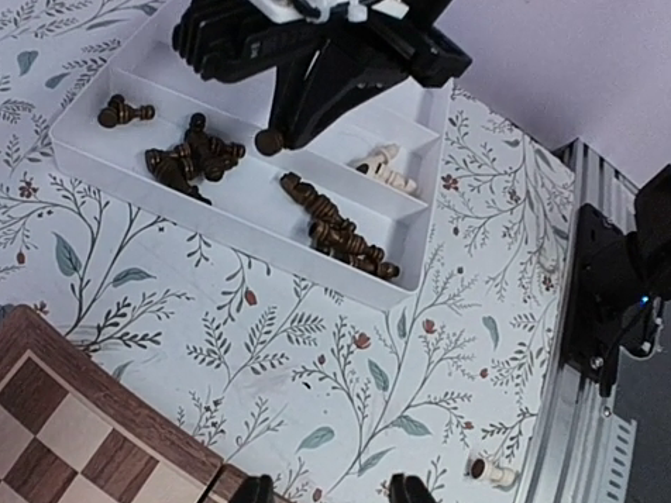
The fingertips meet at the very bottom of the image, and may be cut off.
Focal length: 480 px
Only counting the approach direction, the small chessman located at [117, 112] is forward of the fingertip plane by 10.5 inches.
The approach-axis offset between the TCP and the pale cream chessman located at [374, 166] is 11.9 inches.
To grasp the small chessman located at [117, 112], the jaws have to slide left.
